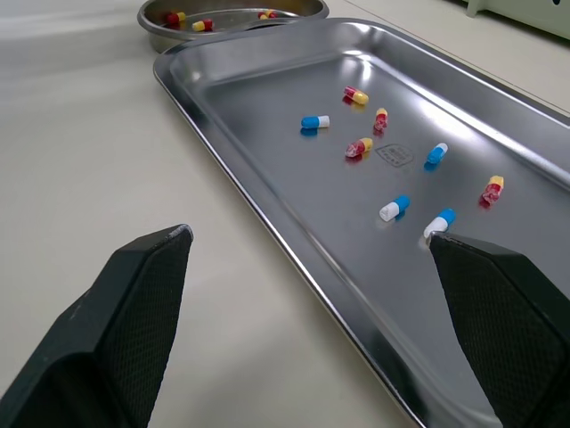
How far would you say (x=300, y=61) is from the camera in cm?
29.1

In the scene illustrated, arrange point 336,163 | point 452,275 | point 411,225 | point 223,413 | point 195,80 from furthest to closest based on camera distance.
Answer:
point 195,80 → point 336,163 → point 411,225 → point 223,413 → point 452,275

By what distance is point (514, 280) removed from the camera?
0.067 m

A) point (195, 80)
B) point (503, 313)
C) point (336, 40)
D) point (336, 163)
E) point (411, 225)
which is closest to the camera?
point (503, 313)

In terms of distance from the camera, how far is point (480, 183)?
0.675 feet

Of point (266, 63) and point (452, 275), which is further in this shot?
point (266, 63)

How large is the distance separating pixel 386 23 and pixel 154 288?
40.3 centimetres

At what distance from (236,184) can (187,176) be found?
44 millimetres

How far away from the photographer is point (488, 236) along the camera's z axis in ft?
0.577

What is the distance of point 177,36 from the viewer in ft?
0.886

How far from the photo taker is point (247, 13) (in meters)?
0.358

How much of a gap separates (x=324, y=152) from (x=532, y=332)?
16.5 centimetres

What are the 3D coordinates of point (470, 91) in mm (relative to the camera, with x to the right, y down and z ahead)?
(139, -93, 251)

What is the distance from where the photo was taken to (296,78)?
0.901 ft

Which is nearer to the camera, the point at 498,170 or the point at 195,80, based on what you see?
the point at 498,170

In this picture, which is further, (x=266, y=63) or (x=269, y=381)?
(x=266, y=63)

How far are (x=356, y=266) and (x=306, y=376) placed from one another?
54 millimetres

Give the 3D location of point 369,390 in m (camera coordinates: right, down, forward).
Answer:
(0.030, 0.061, 0.120)

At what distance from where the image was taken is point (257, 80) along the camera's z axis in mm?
268

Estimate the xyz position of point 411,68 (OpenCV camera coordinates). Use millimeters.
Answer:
(107, -123, 283)

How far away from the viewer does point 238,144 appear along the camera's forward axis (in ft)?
0.696

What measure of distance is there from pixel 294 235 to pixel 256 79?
0.173 m

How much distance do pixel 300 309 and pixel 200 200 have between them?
7.8 centimetres
